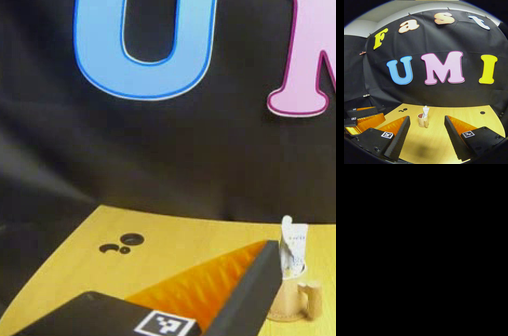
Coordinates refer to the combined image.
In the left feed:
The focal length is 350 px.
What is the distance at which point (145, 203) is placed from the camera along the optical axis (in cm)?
86.4

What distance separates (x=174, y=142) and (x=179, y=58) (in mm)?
197

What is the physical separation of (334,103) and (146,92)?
0.372 meters

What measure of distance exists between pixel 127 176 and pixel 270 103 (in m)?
0.389

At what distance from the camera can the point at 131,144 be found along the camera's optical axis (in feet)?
2.514

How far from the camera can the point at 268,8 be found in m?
0.538

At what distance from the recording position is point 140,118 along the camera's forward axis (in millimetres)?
720

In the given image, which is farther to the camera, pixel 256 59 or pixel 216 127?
pixel 216 127

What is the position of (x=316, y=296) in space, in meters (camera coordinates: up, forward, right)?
(-0.234, 0.476, 0.197)

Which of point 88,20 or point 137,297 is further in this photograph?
point 88,20

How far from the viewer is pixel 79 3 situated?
618mm

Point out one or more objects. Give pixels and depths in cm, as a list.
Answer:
- cup [293, 298]: 50.5 cm

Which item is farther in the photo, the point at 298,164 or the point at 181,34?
the point at 298,164

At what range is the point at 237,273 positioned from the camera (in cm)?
13.1

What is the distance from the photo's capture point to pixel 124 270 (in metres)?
0.684

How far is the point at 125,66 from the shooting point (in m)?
0.653

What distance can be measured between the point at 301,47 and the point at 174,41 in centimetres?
24.0

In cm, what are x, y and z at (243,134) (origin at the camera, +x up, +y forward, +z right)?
(7.7, 67.9, 15.3)
